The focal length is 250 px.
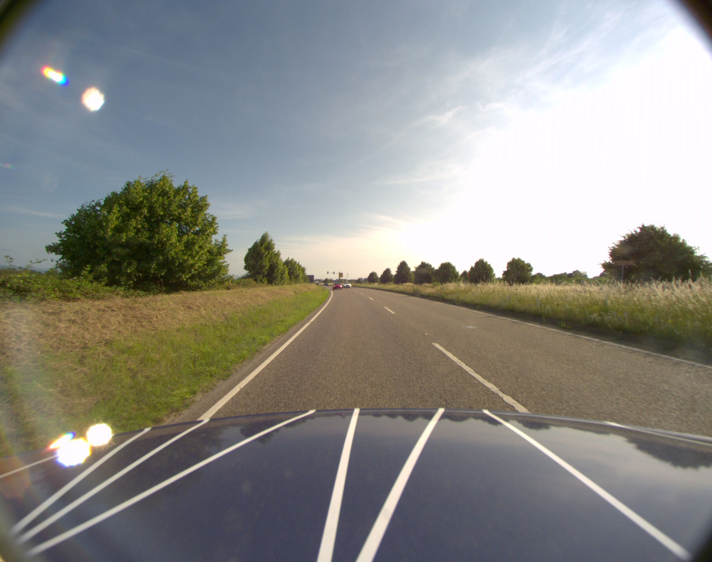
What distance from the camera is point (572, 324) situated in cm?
726

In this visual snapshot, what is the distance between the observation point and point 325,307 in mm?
16772

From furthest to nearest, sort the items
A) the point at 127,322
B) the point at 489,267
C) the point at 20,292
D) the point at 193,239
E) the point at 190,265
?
the point at 489,267 → the point at 193,239 → the point at 190,265 → the point at 20,292 → the point at 127,322

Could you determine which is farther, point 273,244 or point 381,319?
point 273,244

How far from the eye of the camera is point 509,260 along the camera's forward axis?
132ft

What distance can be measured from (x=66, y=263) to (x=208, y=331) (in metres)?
7.70

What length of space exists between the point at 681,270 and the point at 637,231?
14.8 feet

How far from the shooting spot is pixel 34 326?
3.74 meters

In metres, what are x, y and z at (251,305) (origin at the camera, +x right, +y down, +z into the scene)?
(-4.39, 0.91, 10.34)

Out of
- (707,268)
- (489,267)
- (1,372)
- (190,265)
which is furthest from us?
(489,267)

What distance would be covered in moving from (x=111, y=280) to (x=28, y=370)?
7258 millimetres

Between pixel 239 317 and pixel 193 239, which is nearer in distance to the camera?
pixel 239 317

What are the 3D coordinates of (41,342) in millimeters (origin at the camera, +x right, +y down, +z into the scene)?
(-4477, 823, 3538)

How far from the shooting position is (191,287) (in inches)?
386

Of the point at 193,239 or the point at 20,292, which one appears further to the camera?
the point at 193,239

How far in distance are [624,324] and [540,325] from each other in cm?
206

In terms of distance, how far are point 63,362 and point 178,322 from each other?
8.71 ft

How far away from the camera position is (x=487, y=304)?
12090mm

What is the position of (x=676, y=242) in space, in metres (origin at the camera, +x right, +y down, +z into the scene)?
(26.36, -3.37, 20.64)

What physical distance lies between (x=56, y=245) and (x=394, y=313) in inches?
522

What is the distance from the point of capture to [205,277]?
10.6 m

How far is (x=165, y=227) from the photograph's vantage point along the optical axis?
10.00 metres

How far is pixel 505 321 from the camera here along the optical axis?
945 cm
